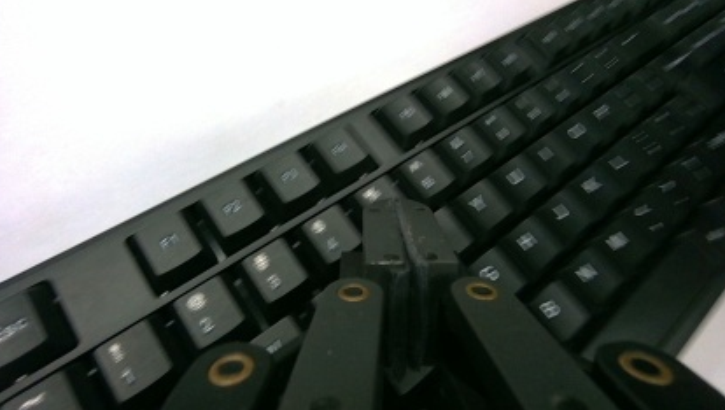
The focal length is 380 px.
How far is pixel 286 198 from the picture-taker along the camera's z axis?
111 millimetres

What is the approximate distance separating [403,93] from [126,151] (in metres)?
0.10

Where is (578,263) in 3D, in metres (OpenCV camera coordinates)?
(0.069, 0.019, 0.120)

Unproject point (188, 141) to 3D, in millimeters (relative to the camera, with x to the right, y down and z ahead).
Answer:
(-65, -24, 141)

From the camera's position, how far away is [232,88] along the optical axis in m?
0.15

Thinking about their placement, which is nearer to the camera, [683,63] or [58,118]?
[58,118]

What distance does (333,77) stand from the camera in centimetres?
16.7

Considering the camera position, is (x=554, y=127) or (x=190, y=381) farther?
(x=554, y=127)

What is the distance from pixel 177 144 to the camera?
140 millimetres

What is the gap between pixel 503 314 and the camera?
0.208 ft

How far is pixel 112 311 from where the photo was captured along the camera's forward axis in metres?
0.09

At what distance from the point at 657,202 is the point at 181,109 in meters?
0.18

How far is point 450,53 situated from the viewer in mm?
186

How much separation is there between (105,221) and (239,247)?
52 millimetres

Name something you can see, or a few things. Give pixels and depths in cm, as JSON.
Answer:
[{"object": "black keyboard", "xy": [517, 142], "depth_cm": 13.9}]

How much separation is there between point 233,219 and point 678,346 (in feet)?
0.47

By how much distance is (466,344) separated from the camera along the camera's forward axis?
62mm

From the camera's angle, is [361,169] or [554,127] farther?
[554,127]
